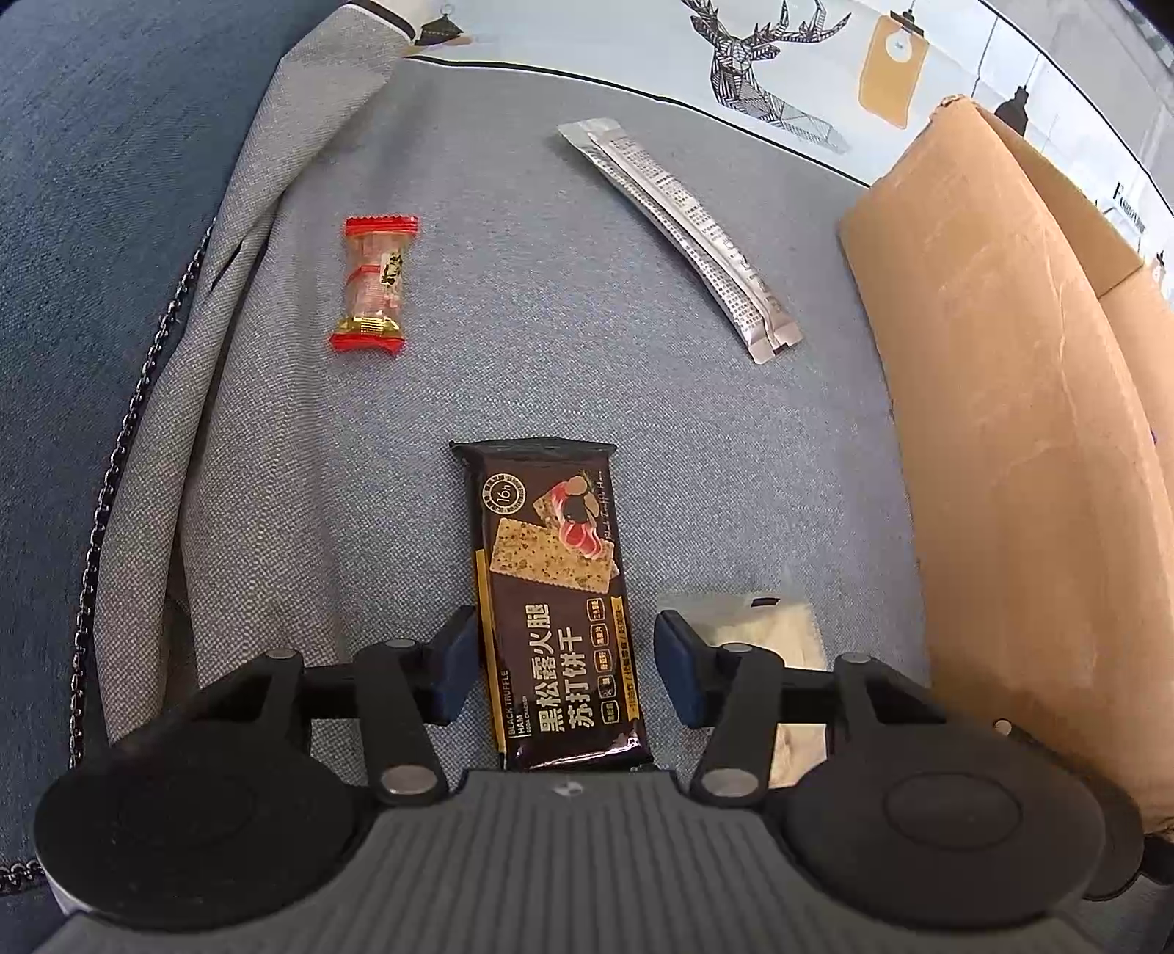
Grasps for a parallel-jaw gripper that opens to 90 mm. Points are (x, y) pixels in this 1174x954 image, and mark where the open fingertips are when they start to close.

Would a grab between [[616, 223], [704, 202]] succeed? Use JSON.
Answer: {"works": true}

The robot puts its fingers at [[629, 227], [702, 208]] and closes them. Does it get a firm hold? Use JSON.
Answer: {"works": true}

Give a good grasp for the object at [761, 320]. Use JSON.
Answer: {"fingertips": [[613, 227], [707, 200]]}

